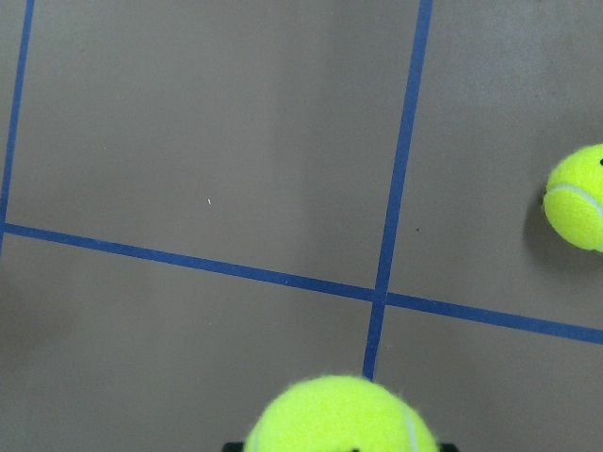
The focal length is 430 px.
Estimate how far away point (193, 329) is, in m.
0.388
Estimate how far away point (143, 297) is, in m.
0.403
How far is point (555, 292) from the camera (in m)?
0.314
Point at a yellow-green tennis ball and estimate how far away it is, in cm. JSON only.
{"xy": [575, 187], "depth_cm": 26.5}
